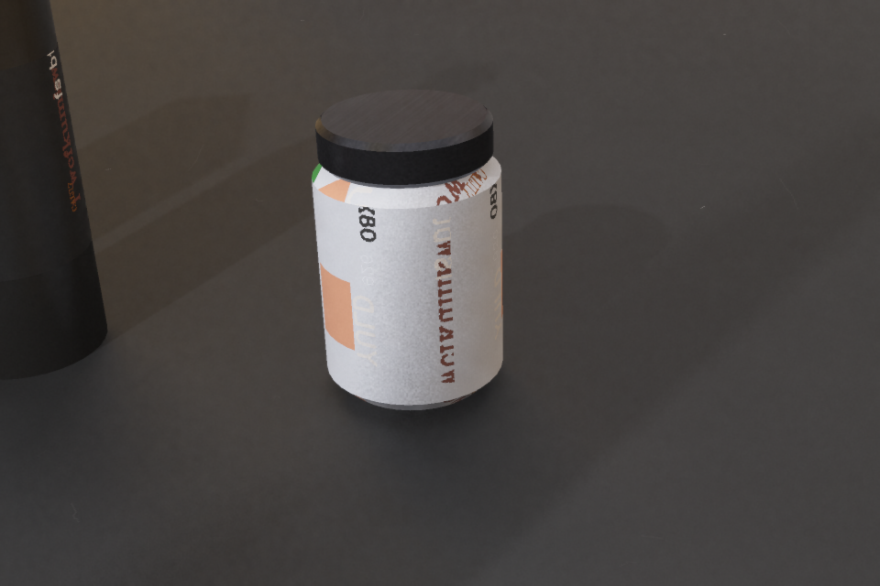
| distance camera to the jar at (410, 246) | 0.39 m |
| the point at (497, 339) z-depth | 0.43 m |
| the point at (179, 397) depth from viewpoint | 0.44 m |
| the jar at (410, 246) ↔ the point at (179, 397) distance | 0.11 m |
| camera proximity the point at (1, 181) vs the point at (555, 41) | The point at (1, 181) |
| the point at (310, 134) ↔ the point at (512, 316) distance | 0.24 m |
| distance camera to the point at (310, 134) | 0.68 m |
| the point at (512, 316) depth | 0.48 m |
